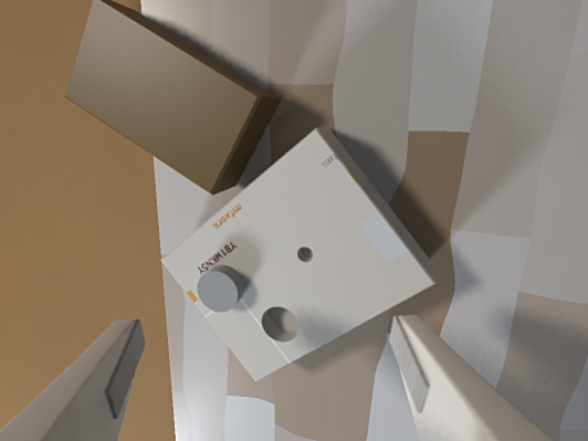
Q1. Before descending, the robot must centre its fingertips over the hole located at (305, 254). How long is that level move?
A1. 11 millimeters

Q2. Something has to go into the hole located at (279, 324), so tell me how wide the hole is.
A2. 15 millimeters

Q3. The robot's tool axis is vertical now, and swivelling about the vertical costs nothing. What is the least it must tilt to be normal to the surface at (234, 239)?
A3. 0°

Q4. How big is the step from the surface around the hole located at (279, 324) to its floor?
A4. 8 millimeters

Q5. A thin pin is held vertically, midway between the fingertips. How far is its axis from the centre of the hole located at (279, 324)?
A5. 19 millimeters

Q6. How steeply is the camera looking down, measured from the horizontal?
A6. 70°

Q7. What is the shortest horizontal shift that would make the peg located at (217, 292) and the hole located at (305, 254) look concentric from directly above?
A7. 35 millimeters

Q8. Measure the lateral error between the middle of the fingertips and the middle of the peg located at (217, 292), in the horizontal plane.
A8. 29 millimeters

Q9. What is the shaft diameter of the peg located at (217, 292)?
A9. 17 millimeters

